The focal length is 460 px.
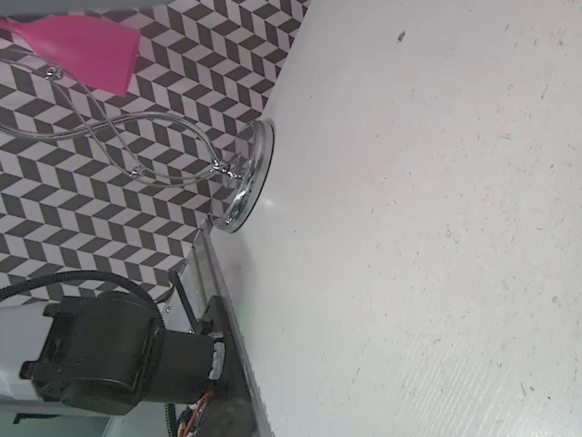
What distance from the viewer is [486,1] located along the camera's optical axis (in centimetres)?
28.8

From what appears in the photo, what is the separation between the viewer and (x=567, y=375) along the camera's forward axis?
0.587 ft

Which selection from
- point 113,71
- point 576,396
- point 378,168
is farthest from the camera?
point 113,71

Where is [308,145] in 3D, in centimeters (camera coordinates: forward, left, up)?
(47.7, -2.2, 6.9)

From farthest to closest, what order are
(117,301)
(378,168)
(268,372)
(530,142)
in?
1. (117,301)
2. (268,372)
3. (378,168)
4. (530,142)

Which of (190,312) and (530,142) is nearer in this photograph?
(530,142)

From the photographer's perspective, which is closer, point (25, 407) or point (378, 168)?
point (378, 168)

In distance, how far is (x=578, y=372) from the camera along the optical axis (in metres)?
0.17

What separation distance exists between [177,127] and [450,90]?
0.48 meters

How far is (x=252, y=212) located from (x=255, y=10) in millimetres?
298

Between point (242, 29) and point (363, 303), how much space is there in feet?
1.60

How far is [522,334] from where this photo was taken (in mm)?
203

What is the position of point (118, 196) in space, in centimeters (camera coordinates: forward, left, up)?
(71.1, 21.9, 3.2)

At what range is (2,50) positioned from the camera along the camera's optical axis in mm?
613

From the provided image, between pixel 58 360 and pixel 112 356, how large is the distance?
0.04 metres

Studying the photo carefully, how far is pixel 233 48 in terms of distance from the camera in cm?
68.9

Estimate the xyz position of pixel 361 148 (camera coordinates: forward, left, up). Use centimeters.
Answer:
(38.2, -6.0, 5.4)

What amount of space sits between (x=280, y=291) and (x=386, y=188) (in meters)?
0.15

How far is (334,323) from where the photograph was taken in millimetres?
347

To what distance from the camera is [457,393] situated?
230 millimetres

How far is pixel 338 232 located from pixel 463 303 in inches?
5.90

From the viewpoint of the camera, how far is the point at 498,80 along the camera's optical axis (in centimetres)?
25.8
